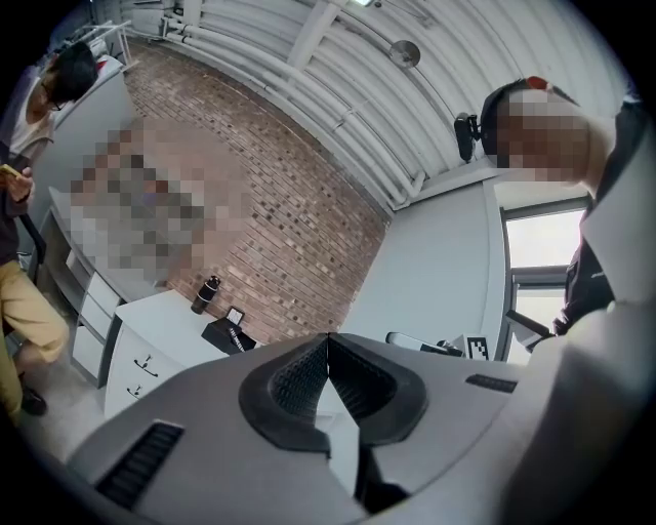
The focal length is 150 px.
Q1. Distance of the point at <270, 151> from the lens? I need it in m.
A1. Approximately 1.118 m

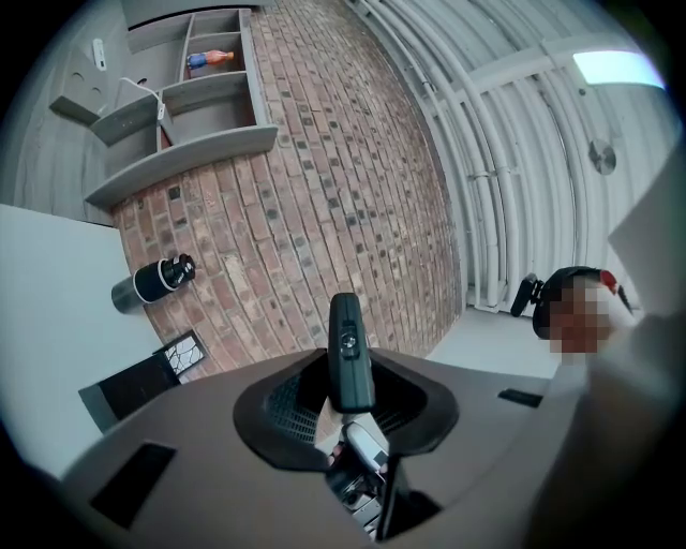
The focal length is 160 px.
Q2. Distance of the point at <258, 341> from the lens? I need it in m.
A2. Approximately 0.497 m

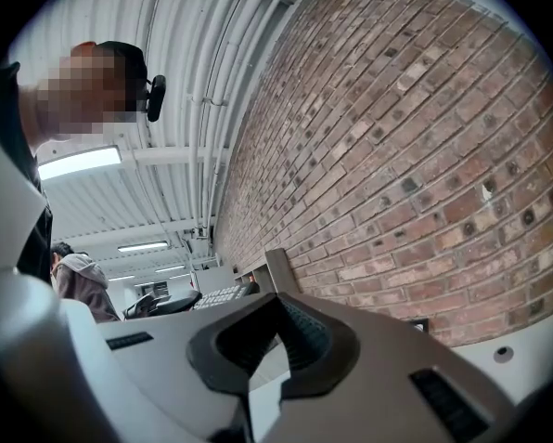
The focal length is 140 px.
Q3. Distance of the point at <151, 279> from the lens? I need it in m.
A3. Approximately 3.758 m

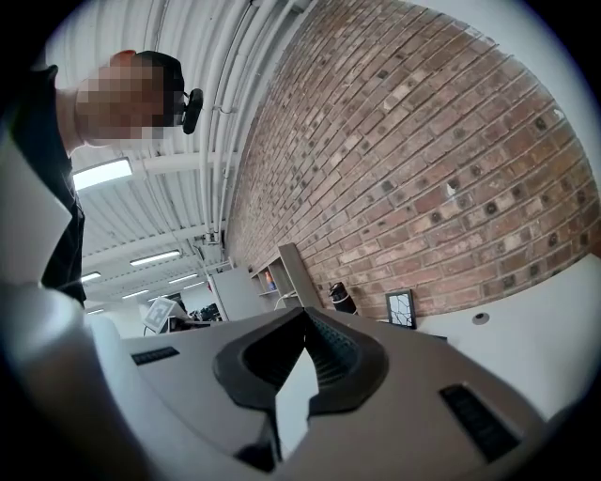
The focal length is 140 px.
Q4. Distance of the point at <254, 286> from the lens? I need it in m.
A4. Approximately 1.855 m

